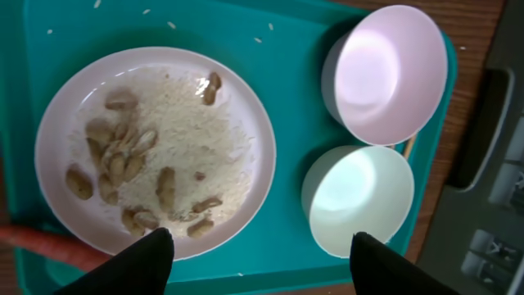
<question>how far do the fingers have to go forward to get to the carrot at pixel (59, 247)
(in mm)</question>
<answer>80 millimeters</answer>
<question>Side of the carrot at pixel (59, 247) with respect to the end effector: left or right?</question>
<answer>left</answer>
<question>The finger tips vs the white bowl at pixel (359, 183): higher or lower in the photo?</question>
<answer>lower</answer>
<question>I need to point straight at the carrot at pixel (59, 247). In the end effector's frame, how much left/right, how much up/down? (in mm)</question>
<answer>left by 159 millimeters and down by 88 millimeters</answer>
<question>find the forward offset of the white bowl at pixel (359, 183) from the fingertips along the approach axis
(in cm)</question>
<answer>18.7 centimeters</answer>
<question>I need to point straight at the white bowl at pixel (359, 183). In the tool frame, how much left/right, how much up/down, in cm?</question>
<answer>right by 11.1 centimeters and down by 9.9 centimeters</answer>
